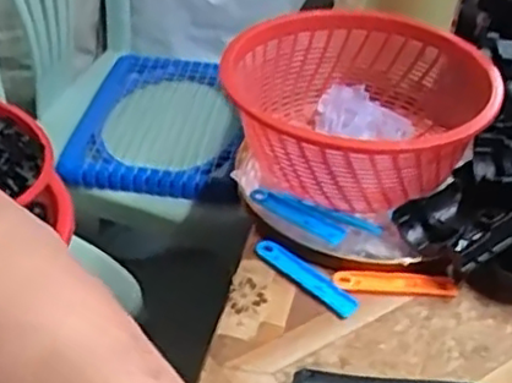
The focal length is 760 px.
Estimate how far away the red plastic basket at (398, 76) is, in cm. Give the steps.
Edge pixels: (224, 89), (505, 89)
Physical size ≈ 19.5 cm
Size in pixels = 505 - 224 = 281 px
Depth = focal length × physical size / size in pixels = 760 × 19.5 / 281 = 52.7 cm
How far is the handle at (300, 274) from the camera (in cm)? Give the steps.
Edge pixels: (259, 241), (355, 312)
Physical size ≈ 7.3 cm
Size in pixels = √((355 - 259)² + (312 - 241)²) = 119 px
Depth = focal length × physical size / size in pixels = 760 × 7.3 / 119 = 46.6 cm
